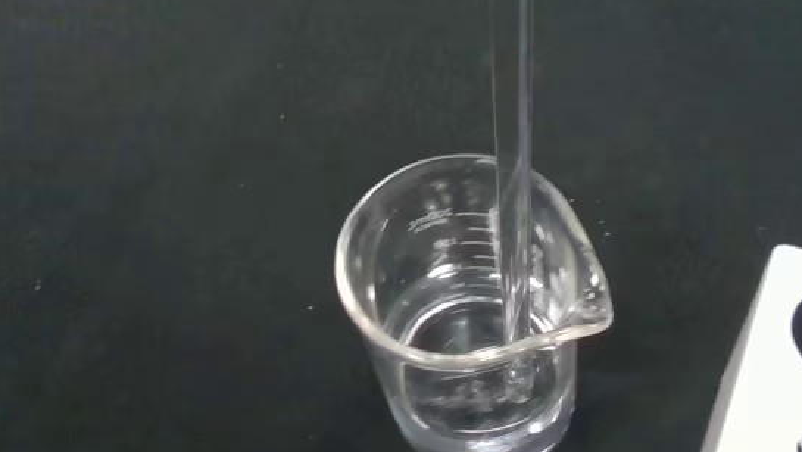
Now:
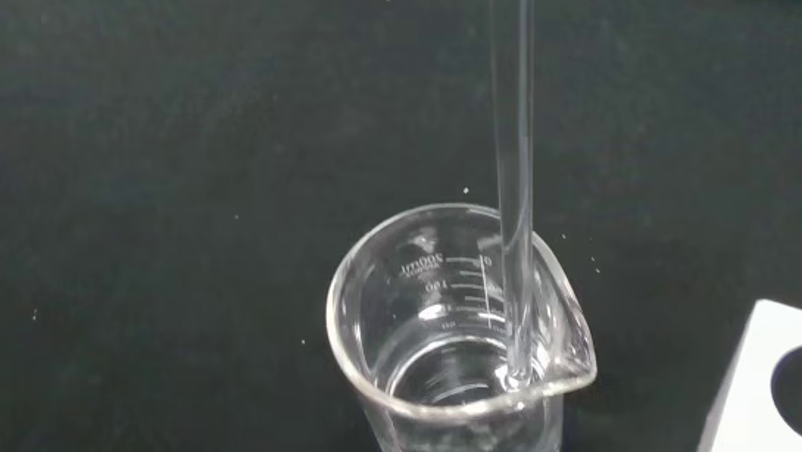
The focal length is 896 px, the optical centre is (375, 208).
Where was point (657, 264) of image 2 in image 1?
[667, 225]
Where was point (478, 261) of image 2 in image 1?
[488, 216]
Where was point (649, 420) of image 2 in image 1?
[663, 380]
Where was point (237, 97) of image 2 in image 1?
[239, 68]
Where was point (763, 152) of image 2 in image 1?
[773, 113]
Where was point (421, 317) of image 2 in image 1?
[430, 276]
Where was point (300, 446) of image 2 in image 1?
[309, 412]
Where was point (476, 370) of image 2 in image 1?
[486, 331]
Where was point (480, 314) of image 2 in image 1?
[490, 274]
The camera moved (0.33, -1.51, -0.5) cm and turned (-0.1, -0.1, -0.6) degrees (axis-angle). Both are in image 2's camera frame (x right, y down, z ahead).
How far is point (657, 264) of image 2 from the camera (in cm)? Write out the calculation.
Match in image 1: (667, 225)
Lens distortion: small
With the camera's turn undone = (667, 225) rotated by (0.1, 0.1, 0.6) degrees = (669, 227)
Shift in y = 227 − 264 = -37 px
Pixels from centre = 227 − 208 = 19 px
Depth = (focal length × move down − pixels from centre × move ahead) / shift = (896 × (-1.51) − 19 × (-0.5)) / (-37) = (-1352.96 − (-9.5)) / (-37) = -1343.46 / (-37) = 36.3 cm
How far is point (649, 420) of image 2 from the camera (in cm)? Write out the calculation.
Match in image 1: (663, 380)
Lens distortion: small
With the camera's turn undone = (663, 380) rotated by (0.1, 0.1, 0.6) degrees = (663, 381)
Shift in y = 381 − 420 = -39 px
Pixels from centre = 381 − 208 = 173 px
Depth = (focal length × move down − pixels from centre × move ahead) / shift = (896 × (-1.51) − 173 × (-0.5)) / (-39) = (-1352.96 − (-86.5)) / (-39) = -1266.46 / (-39) = 32.5 cm
